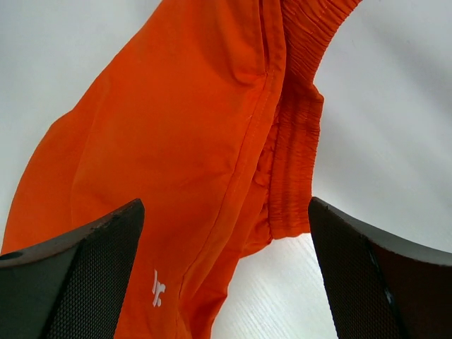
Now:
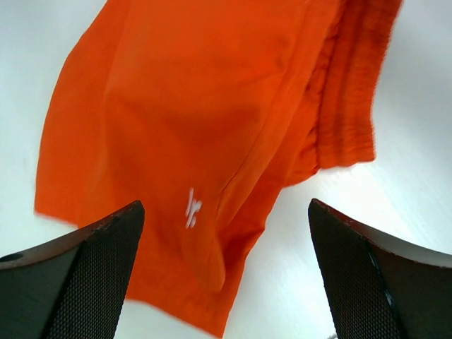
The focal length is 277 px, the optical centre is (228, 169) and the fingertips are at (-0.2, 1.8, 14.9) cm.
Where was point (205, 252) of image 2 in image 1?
[172, 331]
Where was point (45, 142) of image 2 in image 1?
[11, 227]
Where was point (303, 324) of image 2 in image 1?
out of view
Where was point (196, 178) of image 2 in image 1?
[160, 262]
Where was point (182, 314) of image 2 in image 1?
out of view
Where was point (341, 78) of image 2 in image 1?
[285, 159]
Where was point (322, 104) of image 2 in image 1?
[271, 182]
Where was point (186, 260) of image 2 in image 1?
[154, 335]
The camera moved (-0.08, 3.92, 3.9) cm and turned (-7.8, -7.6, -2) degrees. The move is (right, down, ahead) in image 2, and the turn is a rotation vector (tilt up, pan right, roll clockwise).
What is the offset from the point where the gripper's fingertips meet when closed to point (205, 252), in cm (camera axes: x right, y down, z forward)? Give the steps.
Same point in image 1: (172, 331)
Lens distortion: small, but there's too little parallax to triangulate reliably
Depth by eye ≈ 22.6 cm
Right of the camera = (x − centre x) × depth / focal length = (205 − 228) × 22.6 / 277 = -1.9 cm
Down from the camera = (y − centre y) × depth / focal length = (252 − 169) × 22.6 / 277 = 6.8 cm
Offset = (right, down, depth) − fingertips = (-1.9, 6.8, 22.6) − (-0.2, 1.8, 14.9) = (-1.7, 5.0, 7.7) cm
Between the fingers? no
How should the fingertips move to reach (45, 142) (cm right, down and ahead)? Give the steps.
Same point in image 1: (11, 227)
Lens distortion: small
Corrected for the turn = (11, 227) rotated by (7.8, 7.6, 2) degrees = (67, 179)
Shift in y = 179 − 142 = 37 px
Pixels from centre = 179 − 169 = 10 px
Depth = (focal length × move down − pixels from centre × move ahead) / shift = (277 × 3.92 − 10 × 3.9) / 37 = (1085.84 − 39) / 37 = 1046.84 / 37 = 28.3 cm
Right of the camera ≈ -18.9 cm
Down from the camera ≈ -2.8 cm
Offset = (right, down, depth) − fingertips = (-18.9, -2.8, 28.3) − (-0.2, 1.8, 14.9) = (-18.7, -4.6, 13.4) cm
Between the fingers? no
